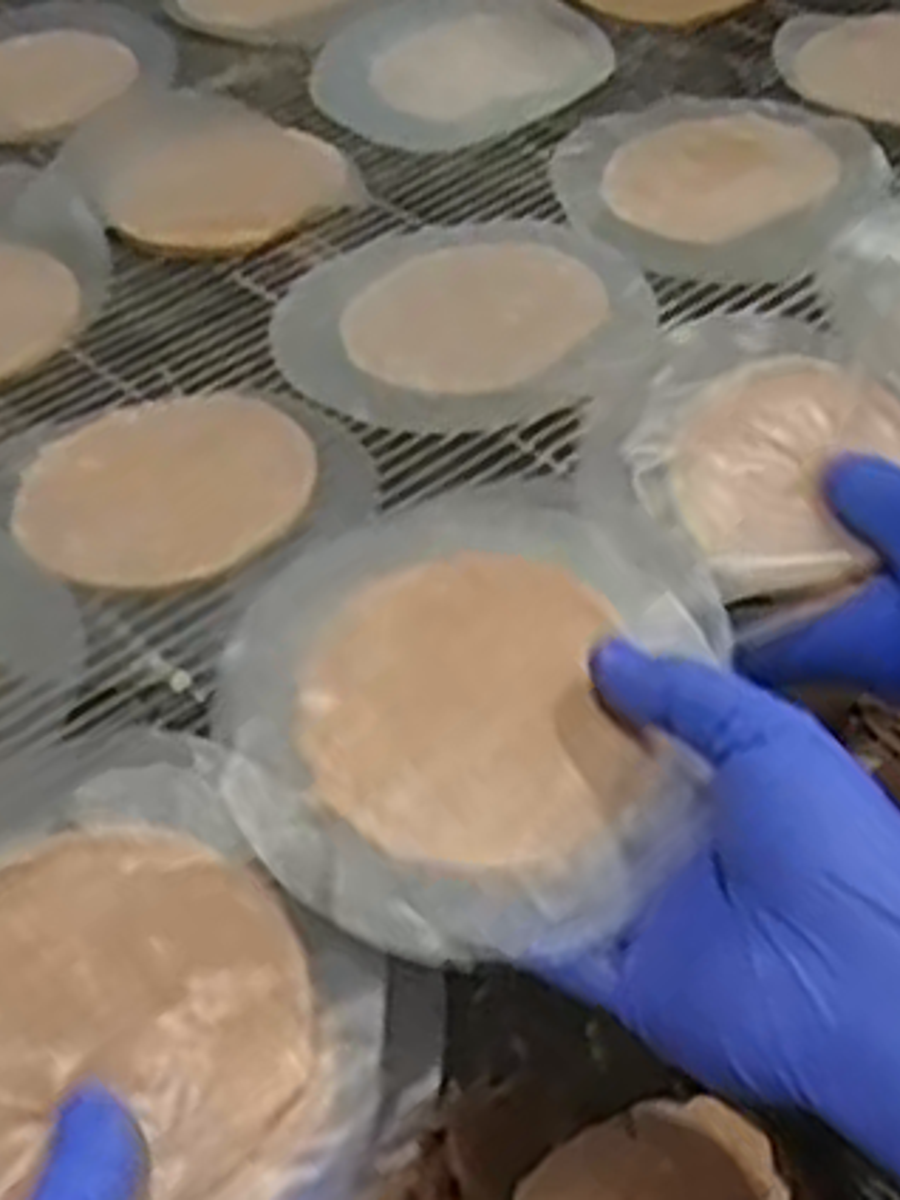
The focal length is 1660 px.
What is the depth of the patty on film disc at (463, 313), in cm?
55.1
